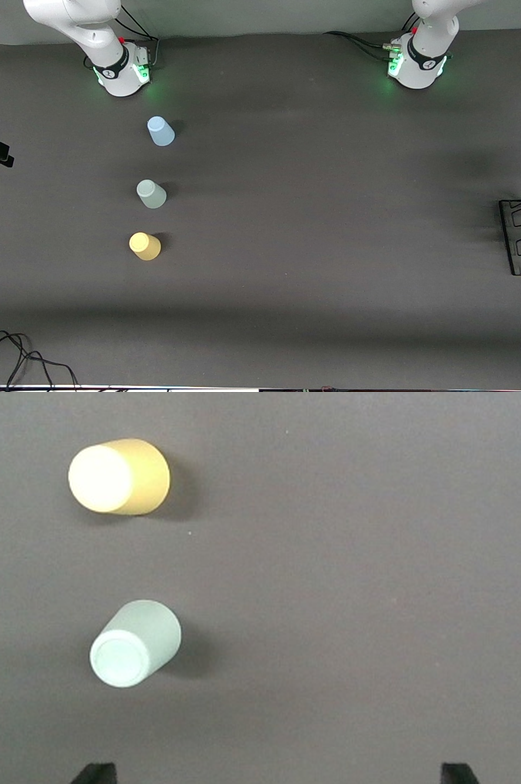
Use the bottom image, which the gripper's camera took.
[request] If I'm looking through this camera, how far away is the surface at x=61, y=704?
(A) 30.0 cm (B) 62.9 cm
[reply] (B)
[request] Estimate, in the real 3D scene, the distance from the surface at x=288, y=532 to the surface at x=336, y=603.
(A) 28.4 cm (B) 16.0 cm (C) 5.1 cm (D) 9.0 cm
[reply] (D)
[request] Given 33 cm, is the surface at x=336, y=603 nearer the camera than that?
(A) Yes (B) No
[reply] (B)
